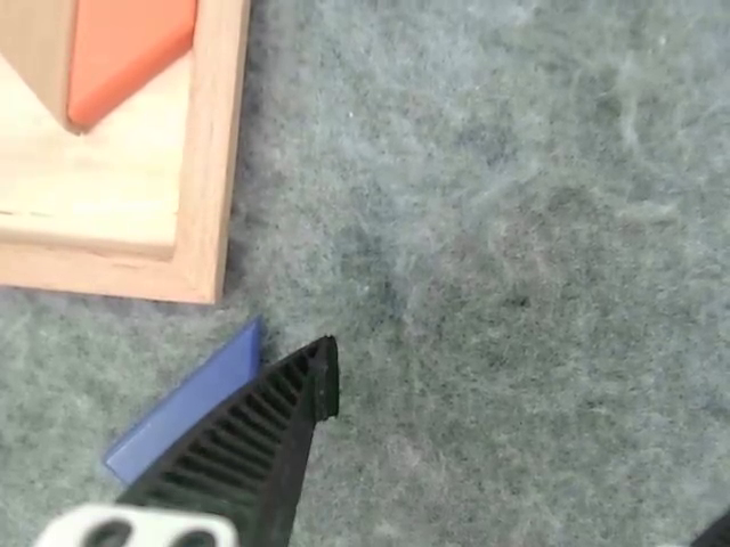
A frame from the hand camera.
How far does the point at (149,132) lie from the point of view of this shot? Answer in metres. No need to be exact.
about 0.13m
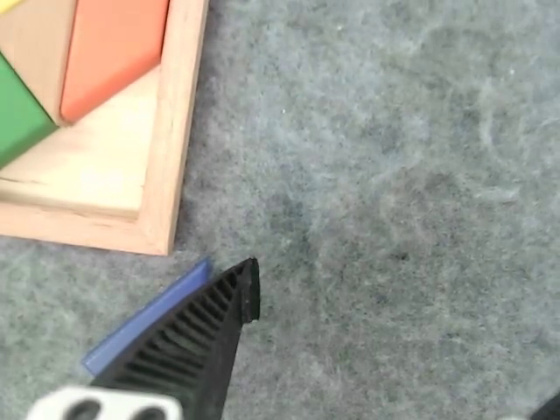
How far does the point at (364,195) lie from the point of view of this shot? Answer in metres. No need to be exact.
about 0.14m
